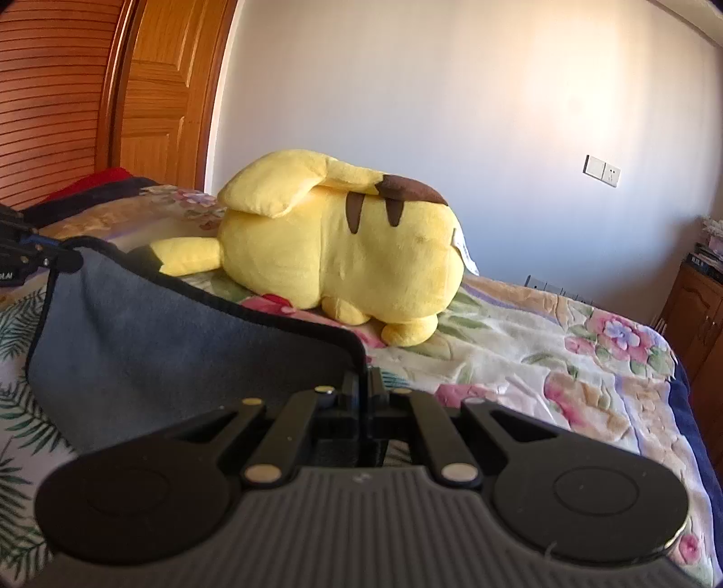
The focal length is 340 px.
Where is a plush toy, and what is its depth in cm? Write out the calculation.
Position in the image: (339, 263)
Edge pixels: (302, 309), (348, 163)
Apparent span = sqrt((348 - 302)**2 + (309 - 163)**2) = 153 px
True span ~ 22.0 cm
Depth = focal length * true span / apparent span = 340 * 22.0 / 153 = 48.9 cm
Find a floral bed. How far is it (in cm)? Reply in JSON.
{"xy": [542, 353], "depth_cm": 51.0}
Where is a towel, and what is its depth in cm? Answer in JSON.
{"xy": [158, 344], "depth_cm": 17.1}
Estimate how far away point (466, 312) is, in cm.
57.6
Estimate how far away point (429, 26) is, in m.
1.074
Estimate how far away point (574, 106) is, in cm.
101.3
